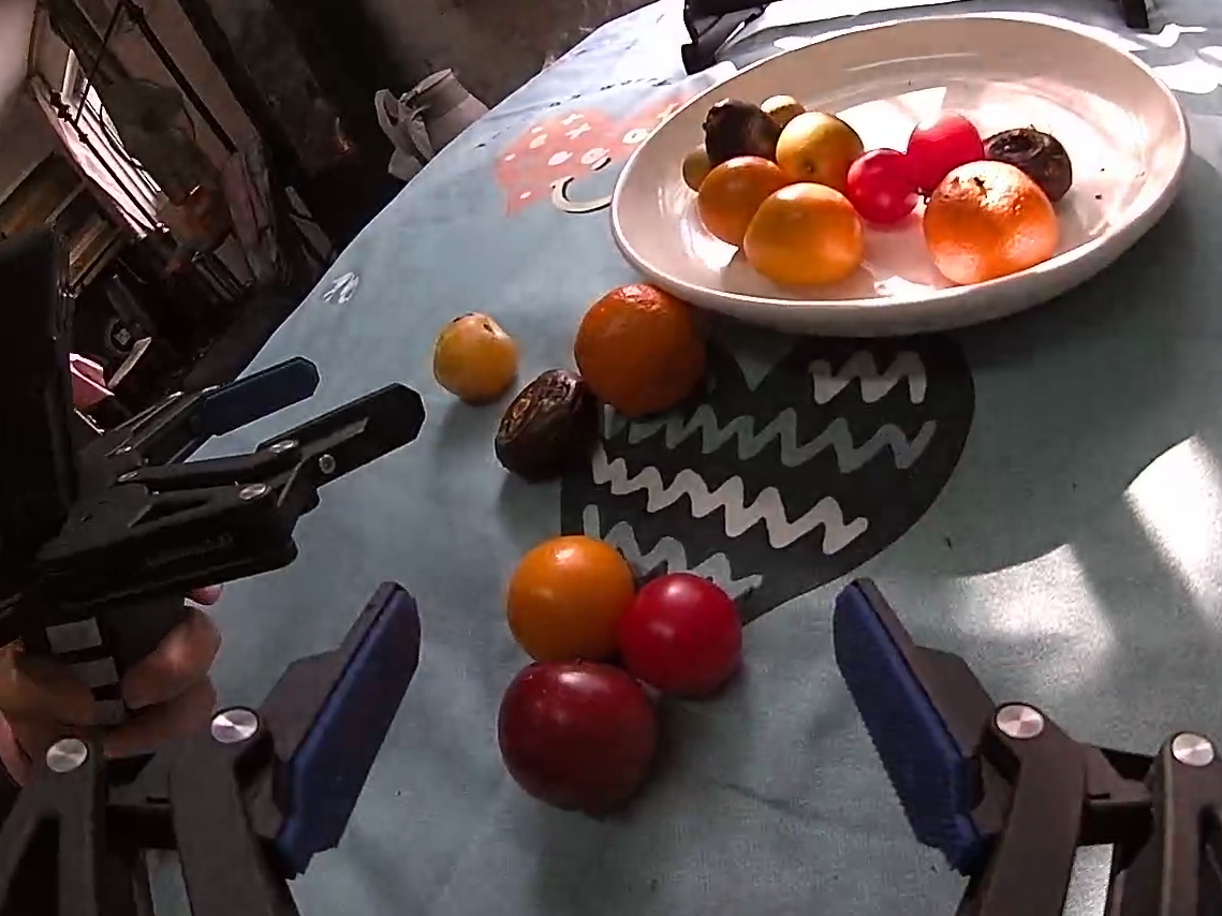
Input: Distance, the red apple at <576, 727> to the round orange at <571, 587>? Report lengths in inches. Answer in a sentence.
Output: That's roughly 1.7 inches.
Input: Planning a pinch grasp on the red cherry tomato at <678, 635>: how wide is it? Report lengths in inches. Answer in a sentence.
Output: I'd say 1.2 inches.
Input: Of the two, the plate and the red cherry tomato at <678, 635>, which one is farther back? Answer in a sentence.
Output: The more distant is the plate.
